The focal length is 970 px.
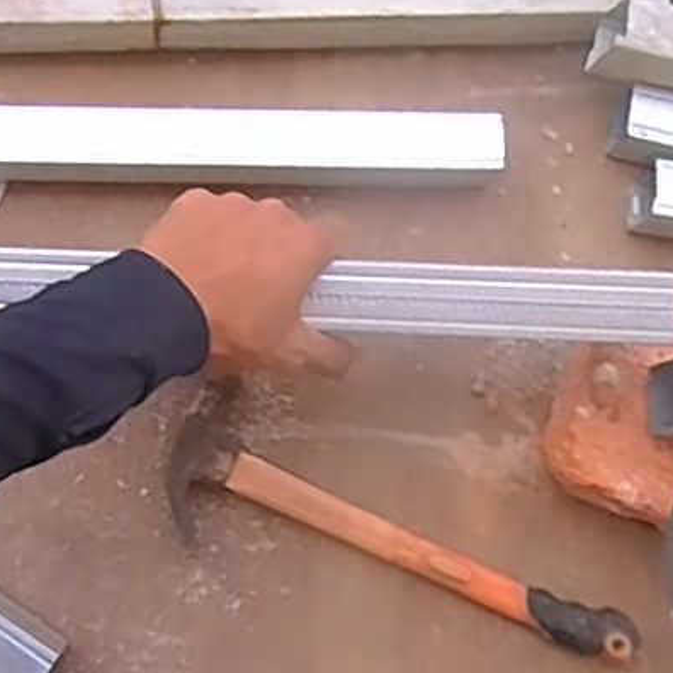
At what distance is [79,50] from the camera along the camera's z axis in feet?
1.91

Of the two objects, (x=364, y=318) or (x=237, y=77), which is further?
(x=237, y=77)

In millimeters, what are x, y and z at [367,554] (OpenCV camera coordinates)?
(14, 120, 565)

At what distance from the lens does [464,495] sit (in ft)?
1.92

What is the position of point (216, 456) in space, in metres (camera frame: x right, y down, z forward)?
(-0.068, 0.066, 0.548)

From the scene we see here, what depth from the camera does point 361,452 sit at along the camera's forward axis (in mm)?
585

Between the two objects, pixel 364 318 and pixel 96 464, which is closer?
pixel 364 318

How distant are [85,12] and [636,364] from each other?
1.211 feet

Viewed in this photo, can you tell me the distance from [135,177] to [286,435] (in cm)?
18.0

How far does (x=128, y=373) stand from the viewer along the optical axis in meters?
0.38

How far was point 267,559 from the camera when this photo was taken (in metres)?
0.57

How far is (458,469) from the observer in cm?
58.6

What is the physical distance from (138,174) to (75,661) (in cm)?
28.4

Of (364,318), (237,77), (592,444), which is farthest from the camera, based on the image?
(237,77)

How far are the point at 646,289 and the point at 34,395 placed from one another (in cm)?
30.8

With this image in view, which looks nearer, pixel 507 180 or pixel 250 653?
pixel 250 653

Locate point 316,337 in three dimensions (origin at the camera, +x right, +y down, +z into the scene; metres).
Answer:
(-0.011, 0.000, 0.491)

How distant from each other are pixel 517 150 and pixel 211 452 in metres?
0.27

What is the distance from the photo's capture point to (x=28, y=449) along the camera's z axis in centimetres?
35.7

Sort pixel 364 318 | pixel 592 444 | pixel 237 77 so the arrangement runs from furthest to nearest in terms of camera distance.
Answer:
1. pixel 237 77
2. pixel 592 444
3. pixel 364 318

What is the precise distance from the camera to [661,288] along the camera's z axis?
0.51m

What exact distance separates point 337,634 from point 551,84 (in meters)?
0.36

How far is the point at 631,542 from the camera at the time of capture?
1.939 ft
